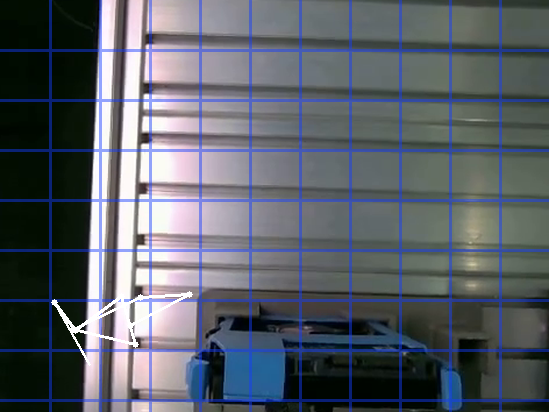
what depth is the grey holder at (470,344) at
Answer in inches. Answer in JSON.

{"estimate_in": 12.9}

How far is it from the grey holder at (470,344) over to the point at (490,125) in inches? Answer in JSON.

{"estimate_in": 6.7}

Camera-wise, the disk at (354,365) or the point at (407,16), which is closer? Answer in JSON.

{"estimate": "disk at (354,365)"}

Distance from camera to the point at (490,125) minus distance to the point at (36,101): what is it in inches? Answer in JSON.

{"estimate_in": -31.2}

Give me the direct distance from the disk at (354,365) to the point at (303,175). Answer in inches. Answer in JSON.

{"estimate_in": 7.4}

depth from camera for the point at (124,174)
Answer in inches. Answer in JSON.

{"estimate_in": 14.1}

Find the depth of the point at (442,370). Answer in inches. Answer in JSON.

{"estimate_in": 7.6}

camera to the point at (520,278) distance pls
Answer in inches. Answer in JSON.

{"estimate_in": 14.2}

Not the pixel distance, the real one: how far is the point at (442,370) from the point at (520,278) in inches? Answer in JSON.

{"estimate_in": 8.1}

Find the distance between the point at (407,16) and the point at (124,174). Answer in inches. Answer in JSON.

{"estimate_in": 10.1}

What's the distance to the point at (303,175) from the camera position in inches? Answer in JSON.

{"estimate_in": 14.3}

